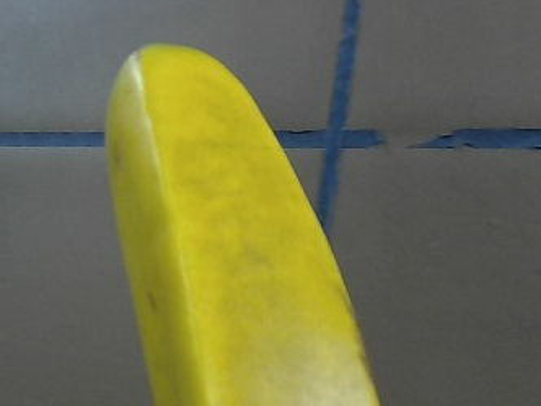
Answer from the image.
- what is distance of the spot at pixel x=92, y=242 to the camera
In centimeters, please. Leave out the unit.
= 43.5
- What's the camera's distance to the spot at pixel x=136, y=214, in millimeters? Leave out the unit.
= 154
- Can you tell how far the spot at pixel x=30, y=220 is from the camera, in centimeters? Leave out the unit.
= 46.0
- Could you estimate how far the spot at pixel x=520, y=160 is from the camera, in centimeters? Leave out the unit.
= 35.3
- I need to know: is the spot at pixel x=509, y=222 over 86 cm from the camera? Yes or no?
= no
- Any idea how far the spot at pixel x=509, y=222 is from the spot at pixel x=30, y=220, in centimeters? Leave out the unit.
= 28.0
